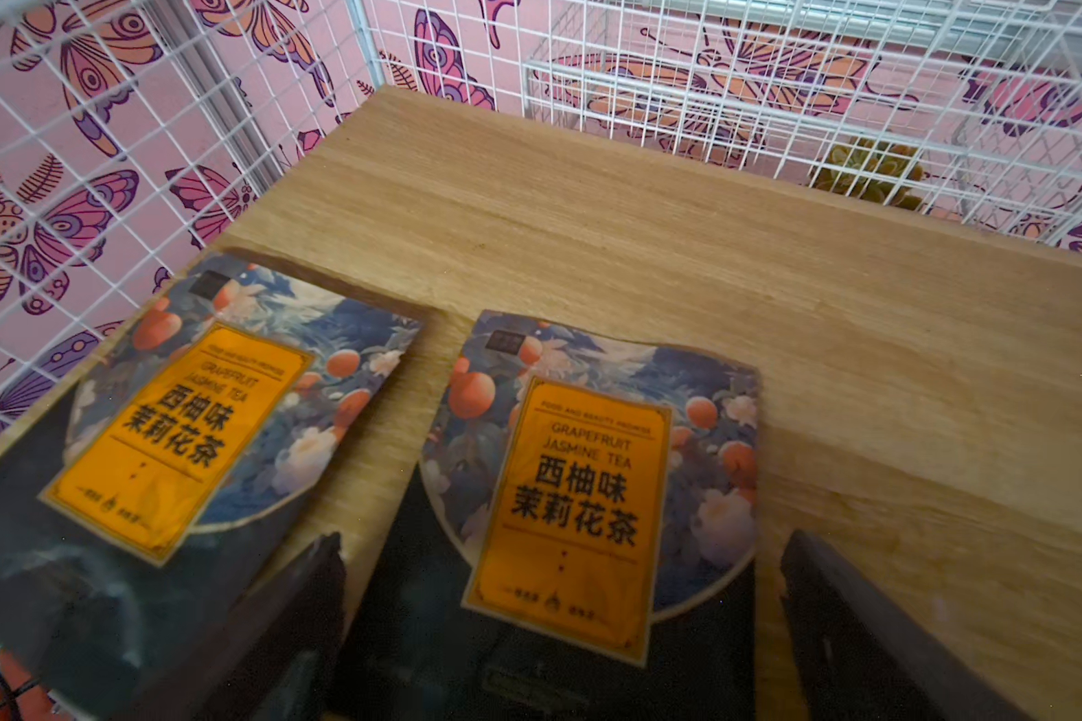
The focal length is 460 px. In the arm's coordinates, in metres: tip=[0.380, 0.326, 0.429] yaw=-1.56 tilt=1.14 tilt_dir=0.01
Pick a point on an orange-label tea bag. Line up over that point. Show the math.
Orange-label tea bag: at (569, 559)
Going straight down, the gripper lands at: (567, 568)
Gap right in the picture ≈ 0.001 m
Gap up in the picture ≈ 0.002 m
Picture right, in the arm's axes = (cos(yaw), sin(yaw)) = (cos(-1.56), sin(-1.56)) = (0.011, -1.000)
Picture up, in the arm's axes = (-sin(yaw), cos(yaw)) = (1.000, 0.011)
Move = gap right × picture right + gap up × picture up = 0.001 × (0.011, -1.000) + 0.002 × (1.000, 0.011) = (0.002, -0.001) m
Target = tip + move = (0.380, 0.326) + (0.002, -0.001) = (0.382, 0.325) m
Distance to move = √(0.002² + (-0.001)²) = 0.002 m
Lined up before the move (within 0.02 m)? 0.002 < 0.02, so yes
